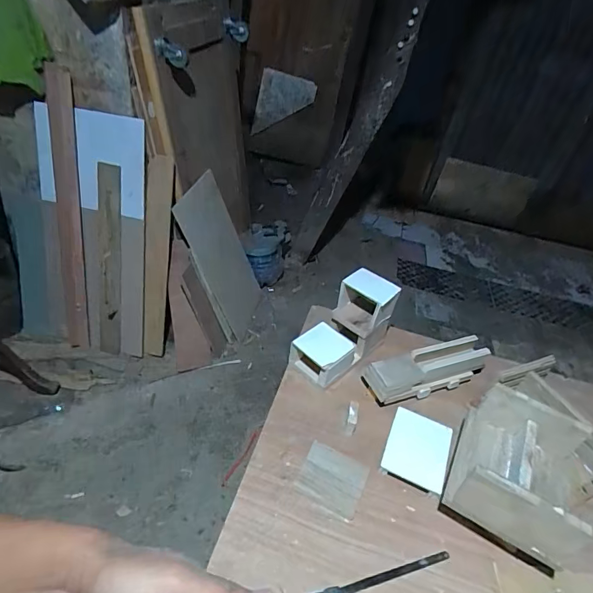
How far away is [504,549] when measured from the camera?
697 millimetres

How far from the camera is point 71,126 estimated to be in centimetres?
134.0

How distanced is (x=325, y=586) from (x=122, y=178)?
4.364 ft

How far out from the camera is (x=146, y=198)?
1.52m

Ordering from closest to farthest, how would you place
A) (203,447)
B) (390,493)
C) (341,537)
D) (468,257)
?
(341,537) → (390,493) → (203,447) → (468,257)

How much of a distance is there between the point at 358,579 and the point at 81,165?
143.7 centimetres

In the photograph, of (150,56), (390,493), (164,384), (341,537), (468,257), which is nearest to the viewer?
(341,537)

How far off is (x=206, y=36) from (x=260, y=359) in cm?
131.1

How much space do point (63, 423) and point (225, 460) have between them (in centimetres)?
59.3

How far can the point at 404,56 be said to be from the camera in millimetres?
1695

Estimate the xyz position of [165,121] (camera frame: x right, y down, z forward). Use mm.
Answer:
(-418, -557, 1327)

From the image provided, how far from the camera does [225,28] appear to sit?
4.921 feet

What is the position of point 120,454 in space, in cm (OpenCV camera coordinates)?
(-61.9, 55.5, 146.0)

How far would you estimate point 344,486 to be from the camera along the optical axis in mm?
738

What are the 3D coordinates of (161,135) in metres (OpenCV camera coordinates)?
(-0.448, -0.535, 1.385)

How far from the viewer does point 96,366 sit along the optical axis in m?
1.70

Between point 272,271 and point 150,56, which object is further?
point 272,271

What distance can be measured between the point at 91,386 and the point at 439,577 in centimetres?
138.7

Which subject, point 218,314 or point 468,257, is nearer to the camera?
point 218,314

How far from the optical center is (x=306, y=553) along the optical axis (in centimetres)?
65.4

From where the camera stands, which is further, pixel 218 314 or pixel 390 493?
pixel 218 314

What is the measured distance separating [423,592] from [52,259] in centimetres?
160.9

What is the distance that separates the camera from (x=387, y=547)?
678 mm
